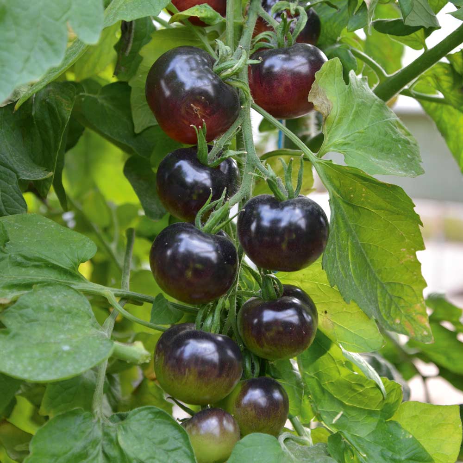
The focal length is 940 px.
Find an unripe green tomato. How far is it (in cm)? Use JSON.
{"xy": [258, 406], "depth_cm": 46.6}
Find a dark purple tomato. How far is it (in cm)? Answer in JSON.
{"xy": [190, 95], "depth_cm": 46.9}
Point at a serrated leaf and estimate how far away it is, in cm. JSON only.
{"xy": [375, 249], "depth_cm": 50.0}
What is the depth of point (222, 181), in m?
0.48
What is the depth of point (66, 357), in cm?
41.5
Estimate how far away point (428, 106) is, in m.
0.68
